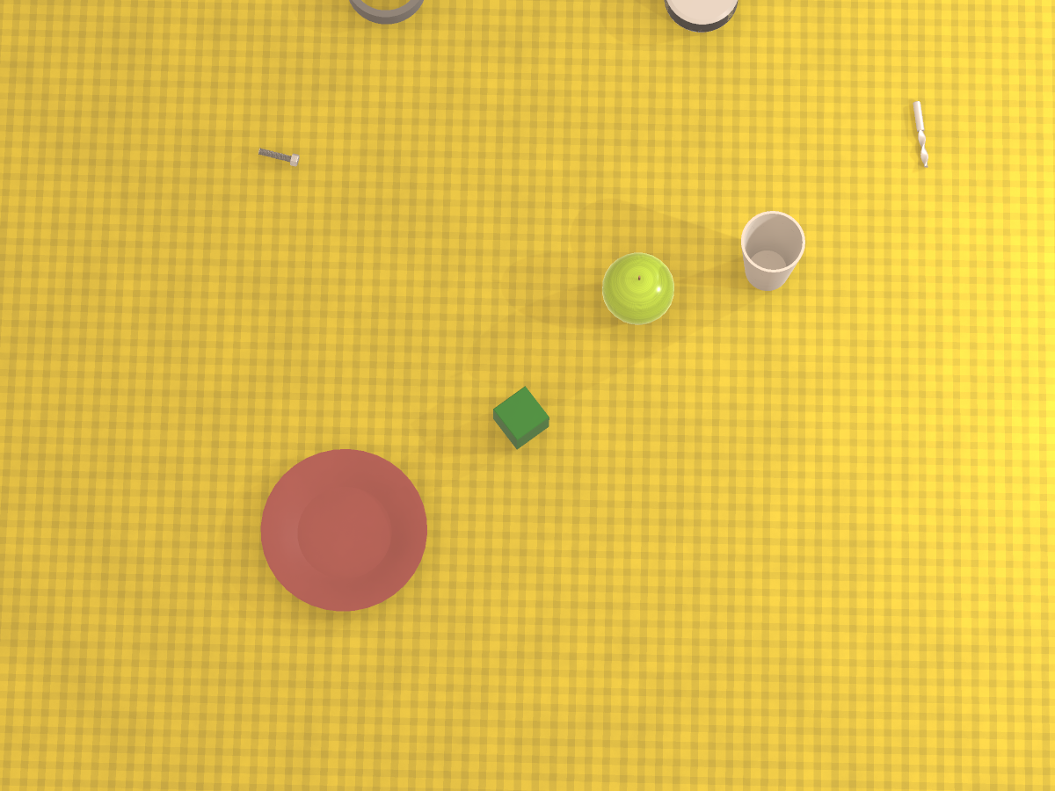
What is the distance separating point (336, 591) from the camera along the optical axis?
4.38 metres

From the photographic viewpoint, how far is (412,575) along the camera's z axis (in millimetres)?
4380

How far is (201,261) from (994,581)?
956 mm

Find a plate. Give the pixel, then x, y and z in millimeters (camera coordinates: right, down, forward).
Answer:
(344, 530), at (-203, 149, 4407)

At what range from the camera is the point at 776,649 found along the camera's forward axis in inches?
172.40

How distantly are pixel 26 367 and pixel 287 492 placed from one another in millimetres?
330

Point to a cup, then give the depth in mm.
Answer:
[771, 249], 4487 mm

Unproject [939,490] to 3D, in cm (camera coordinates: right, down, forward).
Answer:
(45.7, 10.6, 442.6)

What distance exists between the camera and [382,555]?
4.40m

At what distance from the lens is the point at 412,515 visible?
14.440ft

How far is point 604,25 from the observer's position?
4.57m

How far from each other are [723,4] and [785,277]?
0.34 m

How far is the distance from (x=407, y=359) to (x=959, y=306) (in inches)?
24.54

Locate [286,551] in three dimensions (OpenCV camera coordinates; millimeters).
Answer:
(-266, 172, 4394)

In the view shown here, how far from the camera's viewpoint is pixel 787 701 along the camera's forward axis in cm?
436.4

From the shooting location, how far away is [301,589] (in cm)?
437.8
